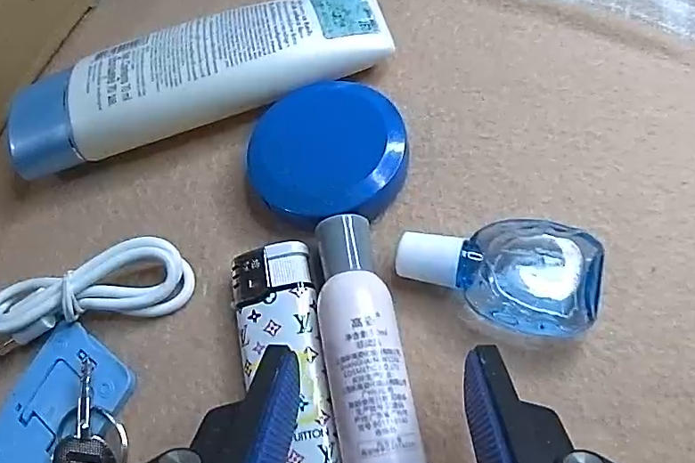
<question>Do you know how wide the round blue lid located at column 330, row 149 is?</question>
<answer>Approximately 49 mm</answer>
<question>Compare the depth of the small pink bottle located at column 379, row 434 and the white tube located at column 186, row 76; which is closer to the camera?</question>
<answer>The small pink bottle</answer>
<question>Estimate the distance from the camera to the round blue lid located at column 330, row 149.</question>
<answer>Approximately 163 mm</answer>
